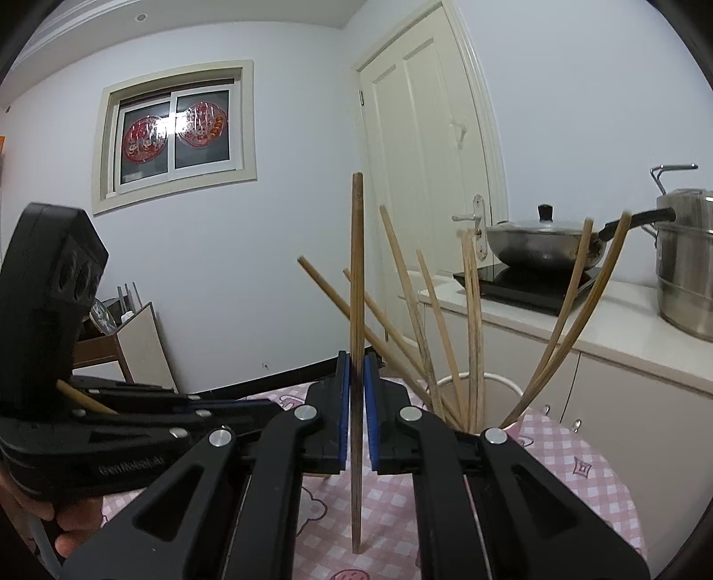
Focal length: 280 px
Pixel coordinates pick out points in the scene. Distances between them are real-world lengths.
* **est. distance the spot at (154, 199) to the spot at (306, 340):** 1.24 m.
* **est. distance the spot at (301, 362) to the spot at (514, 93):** 1.77 m.
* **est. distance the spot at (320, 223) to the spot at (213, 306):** 0.78 m.
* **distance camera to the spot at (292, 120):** 1.40 m.
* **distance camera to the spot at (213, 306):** 1.40 m.
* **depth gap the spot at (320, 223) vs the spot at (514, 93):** 0.94 m.
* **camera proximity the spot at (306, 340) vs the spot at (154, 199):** The spot at (154, 199).
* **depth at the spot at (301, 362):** 1.68 m.
